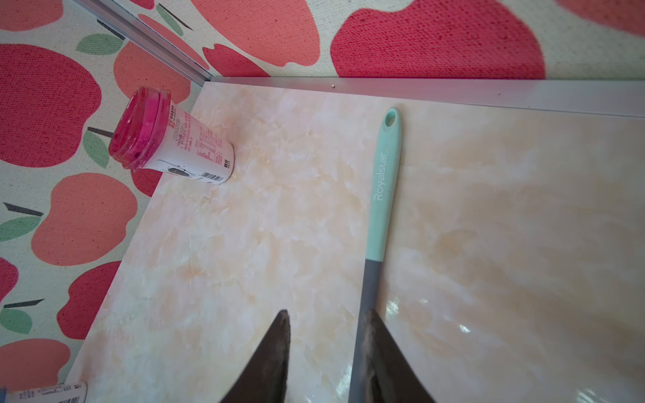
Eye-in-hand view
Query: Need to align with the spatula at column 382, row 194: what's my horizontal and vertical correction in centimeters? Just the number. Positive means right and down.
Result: [+4.1, -1.5]
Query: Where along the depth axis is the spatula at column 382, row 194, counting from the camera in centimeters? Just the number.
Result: 16.3
